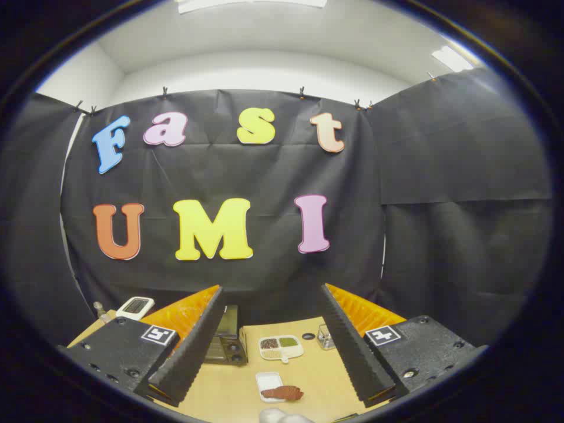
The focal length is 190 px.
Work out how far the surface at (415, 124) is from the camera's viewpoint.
0.661 meters
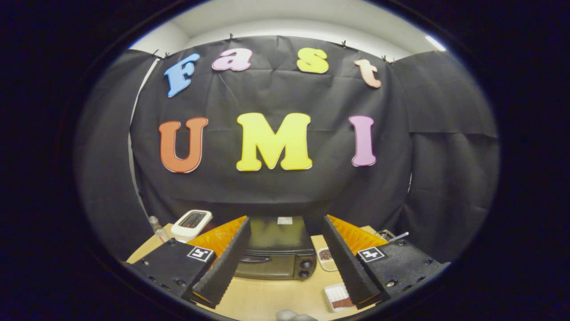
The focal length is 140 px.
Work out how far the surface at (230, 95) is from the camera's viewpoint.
0.582 meters
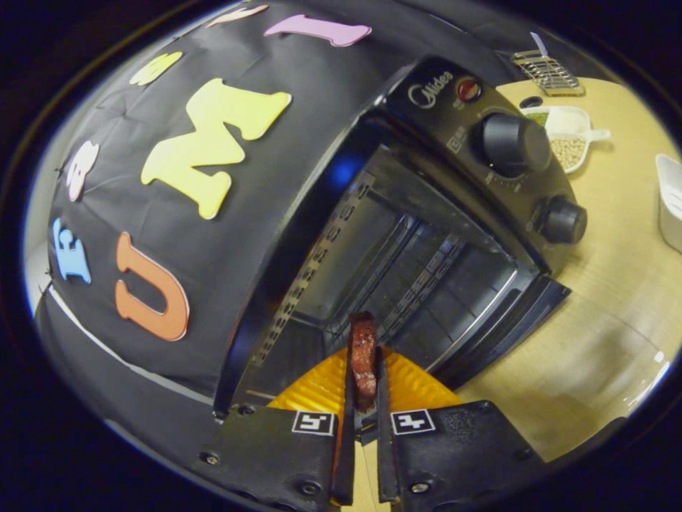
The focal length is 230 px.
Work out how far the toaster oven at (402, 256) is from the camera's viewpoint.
0.288 meters
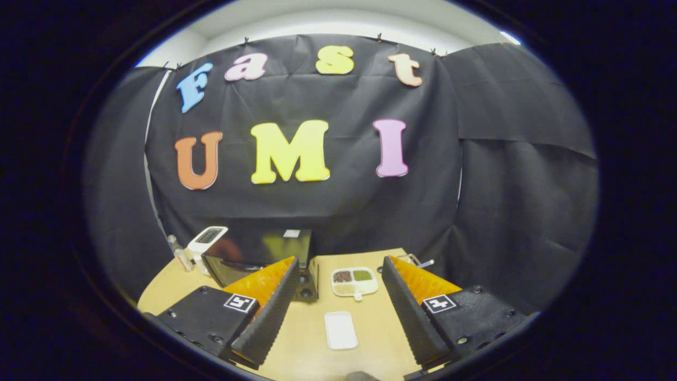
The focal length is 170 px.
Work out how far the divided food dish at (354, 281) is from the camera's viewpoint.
0.521 meters
